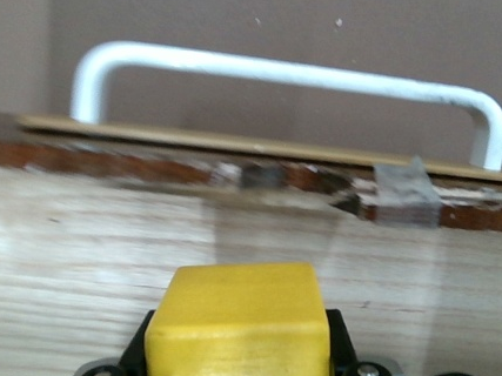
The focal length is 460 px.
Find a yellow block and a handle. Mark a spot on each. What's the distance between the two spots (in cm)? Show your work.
Yellow block: pixel (239, 333), depth ≈ 12.5 cm
Handle: pixel (95, 68), depth ≈ 16.2 cm
Offset across the image ≈ 9.7 cm
Depth offset = 16.2 − 12.5 = 3.7 cm
Distance = √(offset across the image² + depth offset²) = √(9.7² + 3.7²) = 10.4 cm
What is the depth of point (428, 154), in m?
0.331
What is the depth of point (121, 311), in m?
0.211
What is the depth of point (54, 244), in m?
0.202
